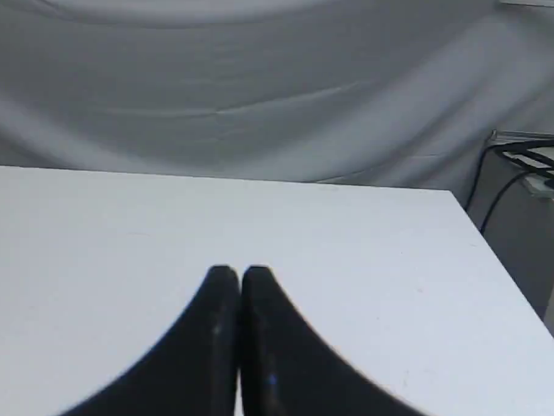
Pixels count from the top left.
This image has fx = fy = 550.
camera to point (365, 316) distance pls
Options: 69.7 cm | 48.1 cm | 33.2 cm | 101.0 cm
48.1 cm
Is point (267, 200) at a shallower depth than point (545, 152)?
Options: No | Yes
Yes
How far is point (53, 325) from where the picture was taken?
Options: 43.8 cm | 78.6 cm
43.8 cm
Along the viewing direction, how far away is point (205, 40)?
Options: 232.1 cm | 110.5 cm
110.5 cm
